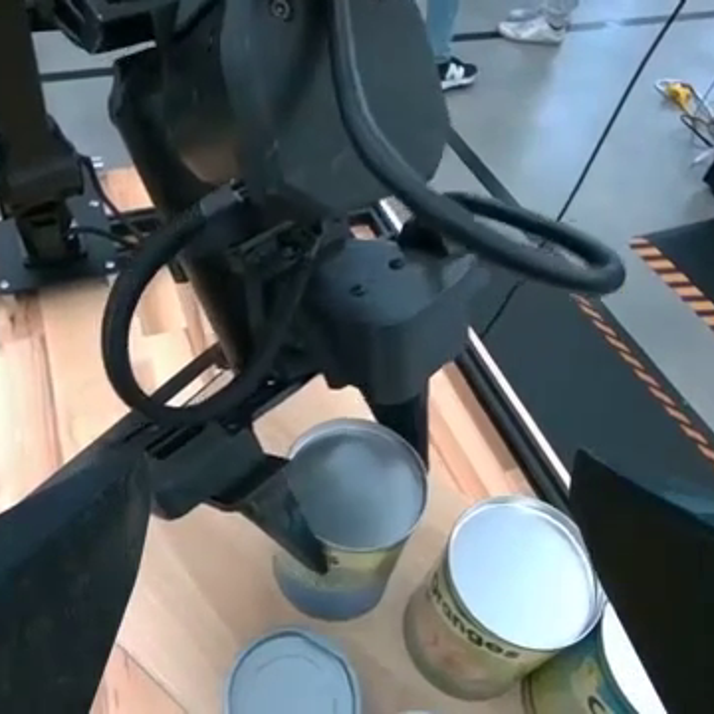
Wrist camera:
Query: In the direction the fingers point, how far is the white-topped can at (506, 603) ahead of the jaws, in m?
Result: 0.12 meters
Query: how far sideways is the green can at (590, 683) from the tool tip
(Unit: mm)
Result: right 106 millimeters
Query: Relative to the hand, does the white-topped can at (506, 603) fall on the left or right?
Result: right
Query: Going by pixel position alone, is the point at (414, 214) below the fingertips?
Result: no
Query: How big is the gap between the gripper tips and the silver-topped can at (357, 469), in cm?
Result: 20 centimeters
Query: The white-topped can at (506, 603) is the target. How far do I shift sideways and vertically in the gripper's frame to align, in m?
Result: right 0.07 meters, down 0.13 meters
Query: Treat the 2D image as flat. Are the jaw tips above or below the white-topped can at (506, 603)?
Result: above
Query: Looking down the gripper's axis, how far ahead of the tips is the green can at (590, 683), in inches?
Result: 4 inches
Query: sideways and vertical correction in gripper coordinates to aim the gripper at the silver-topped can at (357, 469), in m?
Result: right 0.01 meters, down 0.10 meters
